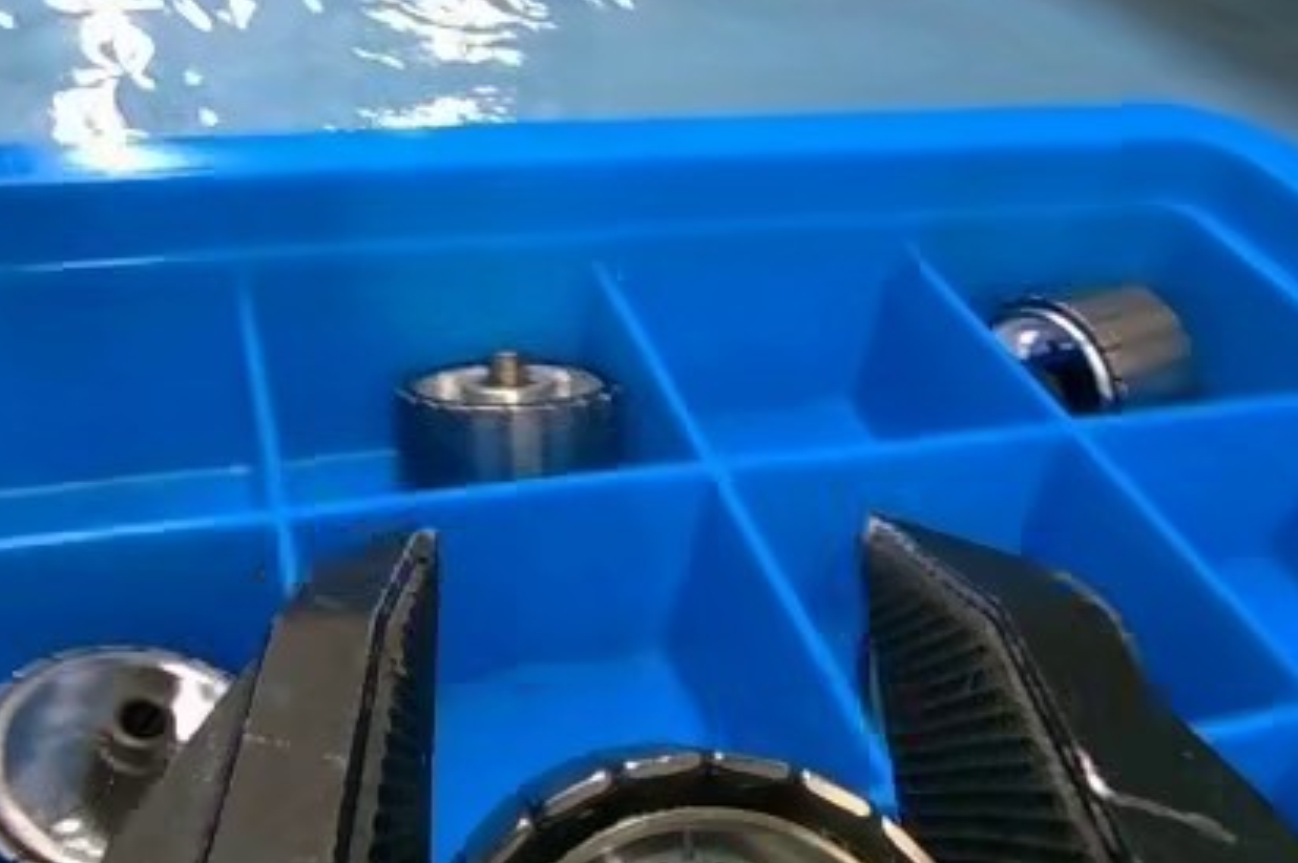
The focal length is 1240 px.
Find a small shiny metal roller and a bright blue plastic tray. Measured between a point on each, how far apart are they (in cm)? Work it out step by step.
Small shiny metal roller: at (499, 417), depth ≈ 17.8 cm
Bright blue plastic tray: at (114, 461), depth ≈ 18.3 cm
Offset in the image plane ≈ 5.7 cm
Depth offset = 18.3 - 17.8 = 0.5 cm
Total distance = √(offset in the image plane² + depth offset²) = √(5.7² + 0.5²) = 5.7 cm
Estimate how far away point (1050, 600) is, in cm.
7.9
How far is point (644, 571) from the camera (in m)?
0.166
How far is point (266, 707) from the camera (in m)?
0.072
